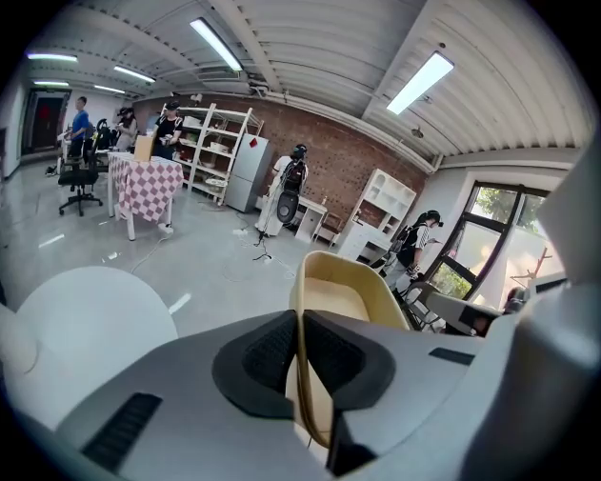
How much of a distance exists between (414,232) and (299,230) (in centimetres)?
189.1

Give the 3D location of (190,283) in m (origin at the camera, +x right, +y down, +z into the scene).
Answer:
(-0.885, 0.349, 0.964)

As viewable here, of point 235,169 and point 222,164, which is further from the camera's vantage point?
point 222,164

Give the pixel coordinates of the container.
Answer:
(338, 288)

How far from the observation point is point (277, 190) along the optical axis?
198.8 cm

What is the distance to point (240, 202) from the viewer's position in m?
2.61

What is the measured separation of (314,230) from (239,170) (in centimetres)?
184.7

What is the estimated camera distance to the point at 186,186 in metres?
2.75

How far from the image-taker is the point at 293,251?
85.14 inches

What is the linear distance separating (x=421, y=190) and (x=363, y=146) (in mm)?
1616

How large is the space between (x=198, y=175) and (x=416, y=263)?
445.6 cm

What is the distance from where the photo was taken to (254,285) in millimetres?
1276

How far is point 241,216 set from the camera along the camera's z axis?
8.304 feet

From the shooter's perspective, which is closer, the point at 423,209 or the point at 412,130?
the point at 412,130

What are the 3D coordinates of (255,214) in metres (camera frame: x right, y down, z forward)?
(-0.947, -0.548, 2.933)

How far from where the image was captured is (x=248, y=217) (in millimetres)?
2617

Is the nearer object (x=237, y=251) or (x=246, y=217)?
(x=237, y=251)

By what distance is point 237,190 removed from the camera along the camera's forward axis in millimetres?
2521
